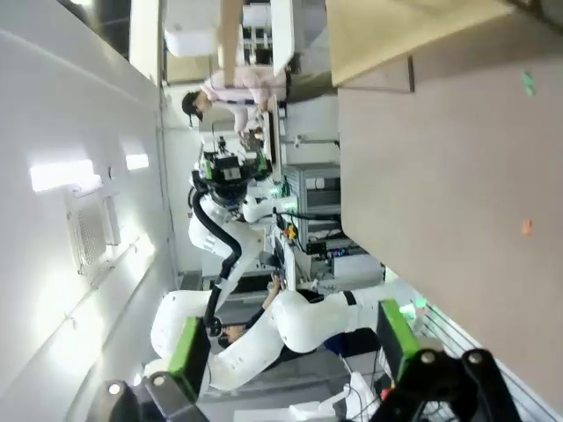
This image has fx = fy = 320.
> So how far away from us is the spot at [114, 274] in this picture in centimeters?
314.6
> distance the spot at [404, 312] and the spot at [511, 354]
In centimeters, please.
49.4
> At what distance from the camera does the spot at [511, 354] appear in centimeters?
32.1
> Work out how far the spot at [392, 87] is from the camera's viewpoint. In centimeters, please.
58.8
